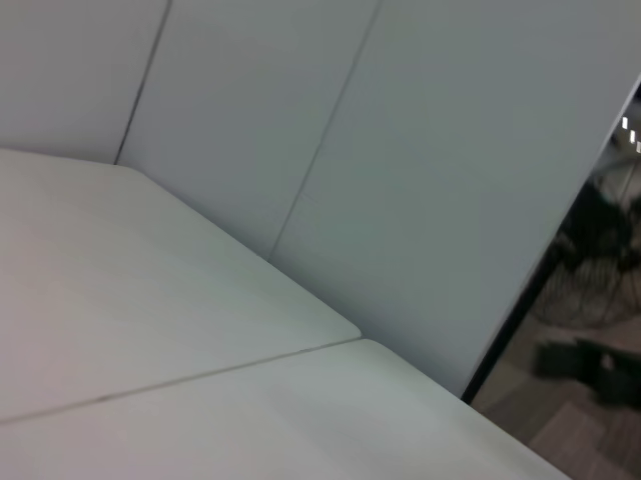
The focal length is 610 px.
- Compared with point (335, 188), is point (156, 34) closer to the camera? Write 1 for yes and 0 for no.
- 0
- From this vantage point, how far off is the pale panelled wall at (401, 150) in cm?
- 90.1 centimeters
- So how far is the pale panelled wall at (401, 150) from point (604, 62) in cm?
- 28.3 centimeters
- how far between point (335, 188) and point (141, 45)
(in cm)
- 45.2 centimeters
- Which is the closer of the two, point (462, 133) or point (141, 45)?
- point (462, 133)
- distance from camera to point (604, 62) in cm?
- 76.6 centimeters
- depth from camera for point (242, 196)
(in cm)
- 105.2 centimeters
